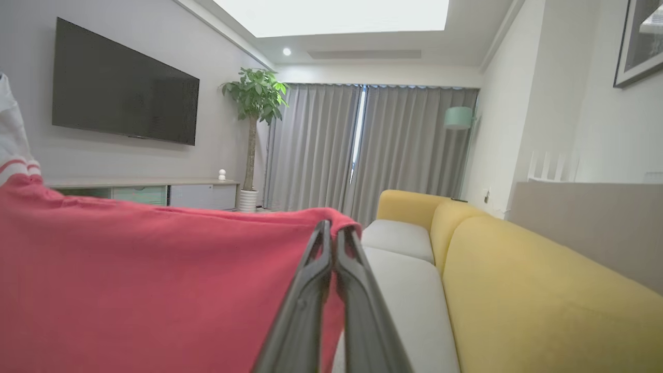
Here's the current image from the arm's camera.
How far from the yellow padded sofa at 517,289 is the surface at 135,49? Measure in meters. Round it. From the surface at 135,49 to the yellow padded sofa at 517,289 it is 3.0 metres.
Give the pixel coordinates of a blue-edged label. I can't tell, because I don't see any blue-edged label.
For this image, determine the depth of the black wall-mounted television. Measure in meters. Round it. The distance between the lens and the black wall-mounted television is 2.0 metres.
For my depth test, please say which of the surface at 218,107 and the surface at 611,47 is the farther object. From the camera's viewpoint, the farther of the surface at 218,107 and the surface at 611,47 is the surface at 218,107.
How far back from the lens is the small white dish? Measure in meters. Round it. This image doesn't seem to have a small white dish in it.
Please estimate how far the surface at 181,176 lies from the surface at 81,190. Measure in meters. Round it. The distance of the surface at 181,176 from the surface at 81,190 is about 1.0 metres.
